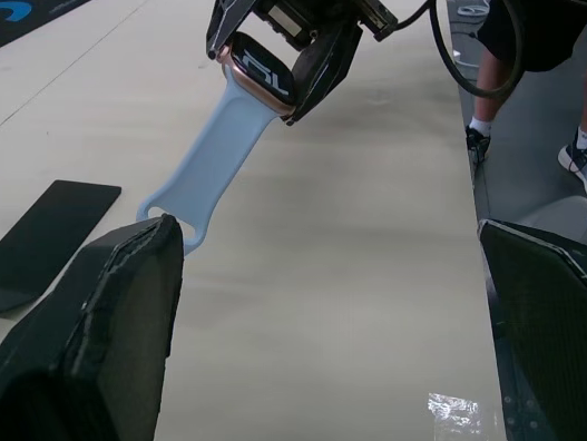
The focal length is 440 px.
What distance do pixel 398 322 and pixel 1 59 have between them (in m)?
0.511

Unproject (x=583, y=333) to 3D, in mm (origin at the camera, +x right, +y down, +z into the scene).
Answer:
(45, 18, 68)

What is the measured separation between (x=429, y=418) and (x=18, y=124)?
1.306 feet

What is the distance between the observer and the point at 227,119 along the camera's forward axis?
17.7 cm

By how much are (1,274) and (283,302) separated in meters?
0.169

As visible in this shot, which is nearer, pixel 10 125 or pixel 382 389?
pixel 382 389

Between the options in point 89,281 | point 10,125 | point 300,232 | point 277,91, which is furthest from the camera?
point 10,125

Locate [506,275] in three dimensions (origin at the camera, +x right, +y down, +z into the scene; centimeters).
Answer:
(4.4, 1.1, 9.2)

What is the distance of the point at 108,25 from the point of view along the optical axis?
0.534m

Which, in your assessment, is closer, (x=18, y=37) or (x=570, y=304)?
(x=570, y=304)

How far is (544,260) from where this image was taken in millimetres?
78

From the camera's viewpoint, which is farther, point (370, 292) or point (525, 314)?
point (370, 292)

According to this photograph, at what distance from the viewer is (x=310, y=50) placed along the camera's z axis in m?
0.214

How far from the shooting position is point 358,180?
29.9 cm

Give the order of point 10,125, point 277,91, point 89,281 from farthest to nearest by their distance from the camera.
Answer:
1. point 10,125
2. point 277,91
3. point 89,281

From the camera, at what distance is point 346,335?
0.219 m

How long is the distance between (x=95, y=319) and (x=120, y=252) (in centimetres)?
1.6

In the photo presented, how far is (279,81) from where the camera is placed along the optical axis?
0.183m

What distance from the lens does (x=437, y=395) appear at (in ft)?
0.644

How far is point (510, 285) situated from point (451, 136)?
261 millimetres

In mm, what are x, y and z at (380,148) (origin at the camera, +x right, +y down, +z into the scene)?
(64, -53, 322)

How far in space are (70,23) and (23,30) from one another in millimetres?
54

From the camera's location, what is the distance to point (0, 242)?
0.279 meters
